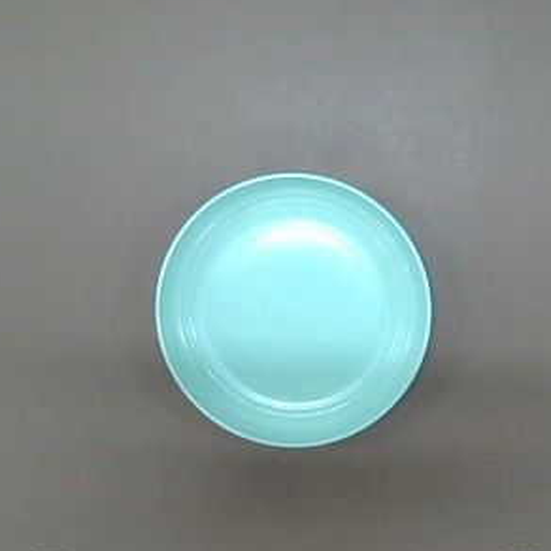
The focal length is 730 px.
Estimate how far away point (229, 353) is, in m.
0.54
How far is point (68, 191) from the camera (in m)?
0.54
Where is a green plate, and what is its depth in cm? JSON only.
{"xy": [291, 291], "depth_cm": 54.0}
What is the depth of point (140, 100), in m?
0.54
